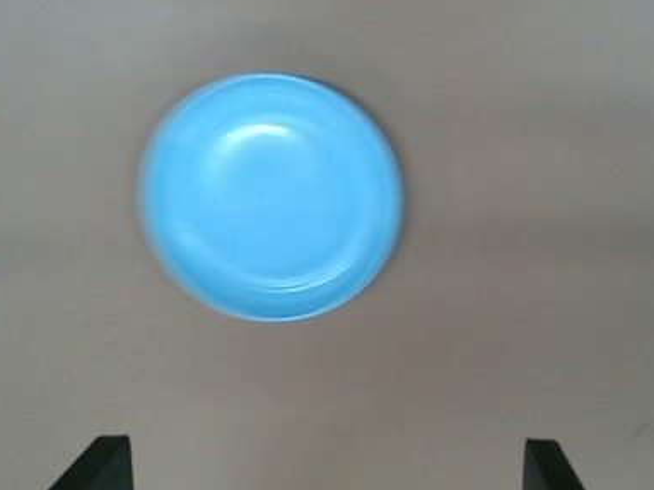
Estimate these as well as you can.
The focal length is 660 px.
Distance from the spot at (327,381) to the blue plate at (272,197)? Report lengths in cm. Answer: 17.4 cm
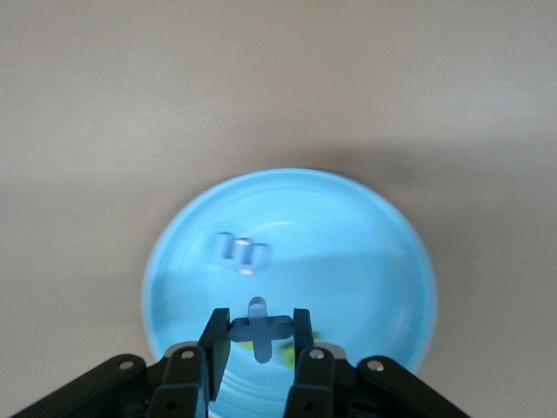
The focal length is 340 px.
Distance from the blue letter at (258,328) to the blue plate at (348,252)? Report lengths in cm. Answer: 12.1 cm
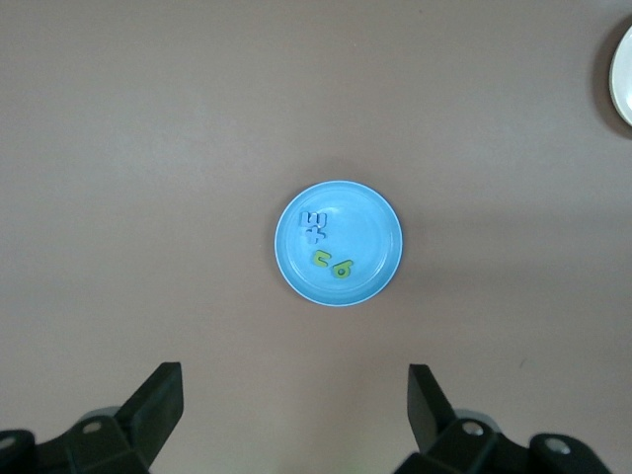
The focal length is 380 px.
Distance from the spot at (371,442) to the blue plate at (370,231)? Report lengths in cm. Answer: 38.3 cm
